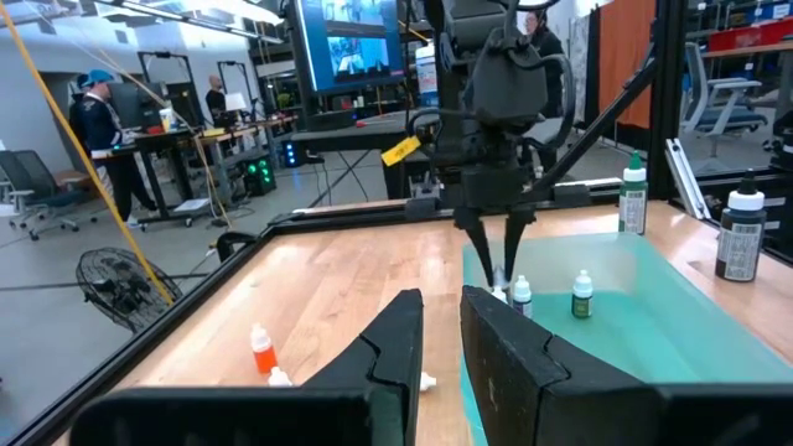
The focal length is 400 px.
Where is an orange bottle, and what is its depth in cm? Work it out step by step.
Position in the image: (260, 338)
Opposite edges: (256, 324), (269, 373)
Size in the image = sqrt((269 - 256)^2 + (373 - 324)^2) = 51 px
Real size: about 4.9 cm
Distance = focal length * real size / size in the image = 400 * 4.9 / 51 = 38.4 cm
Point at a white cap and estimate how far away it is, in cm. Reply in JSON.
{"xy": [582, 286], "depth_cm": 39.7}
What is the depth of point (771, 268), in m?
0.45
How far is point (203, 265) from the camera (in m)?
2.92
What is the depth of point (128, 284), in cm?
186.1
